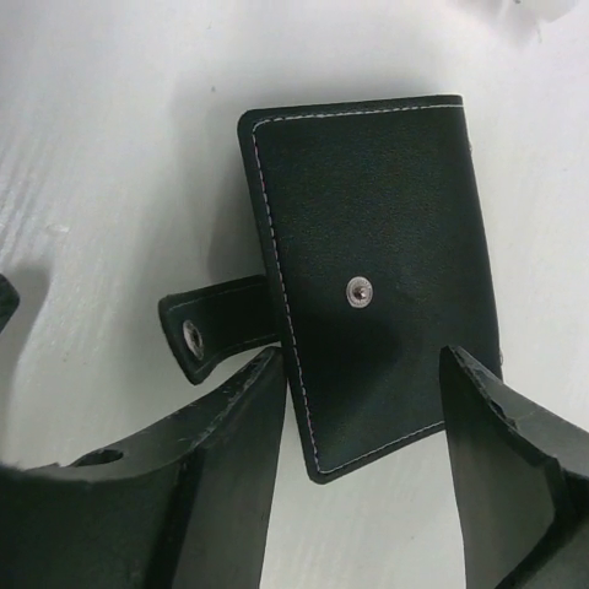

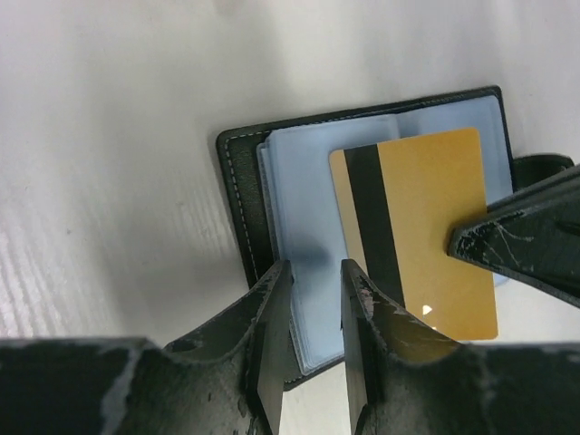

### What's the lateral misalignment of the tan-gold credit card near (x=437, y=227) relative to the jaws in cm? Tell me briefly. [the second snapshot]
Close to 4.7 centimetres right.

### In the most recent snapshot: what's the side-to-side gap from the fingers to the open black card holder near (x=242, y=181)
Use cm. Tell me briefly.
Close to 2.7 centimetres left.

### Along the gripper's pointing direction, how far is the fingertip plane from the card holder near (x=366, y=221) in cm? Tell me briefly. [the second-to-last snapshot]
Around 2.5 centimetres forward.

